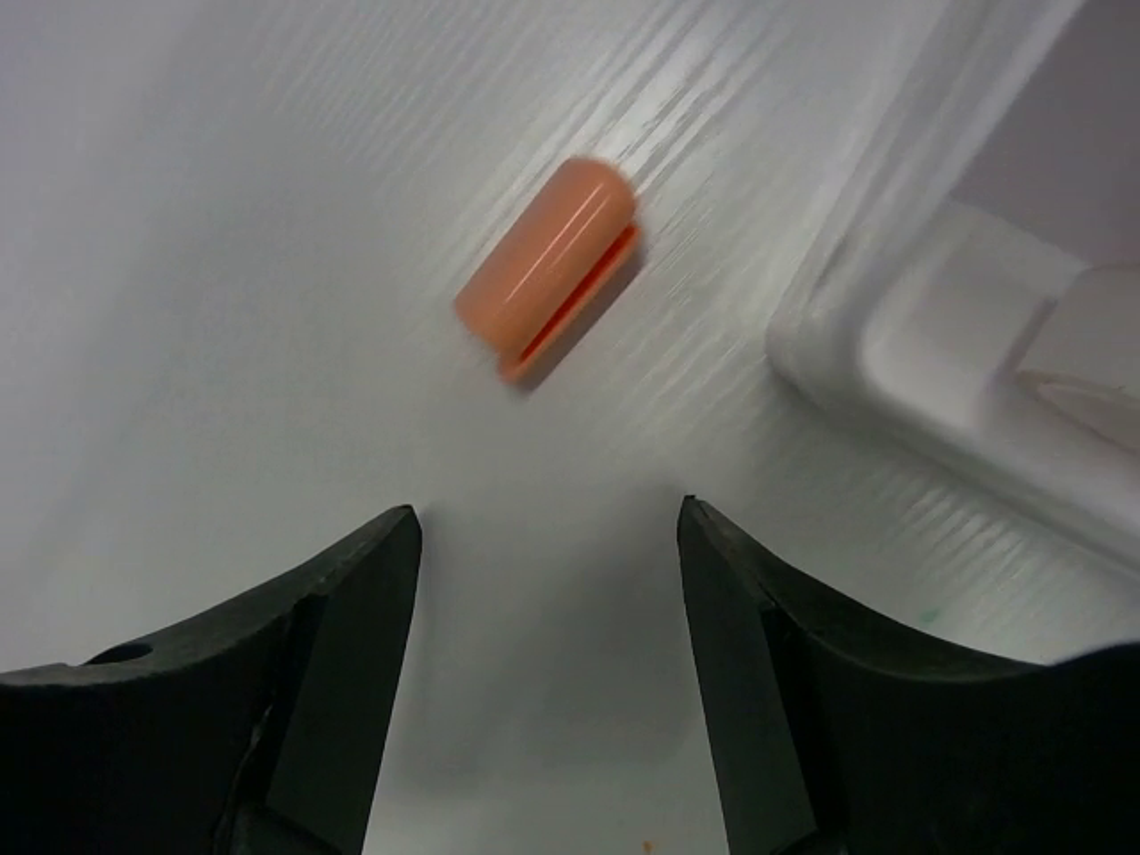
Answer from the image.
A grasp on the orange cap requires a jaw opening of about 0.02m.
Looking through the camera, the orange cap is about 0.13m away.
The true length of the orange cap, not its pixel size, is 0.04m.
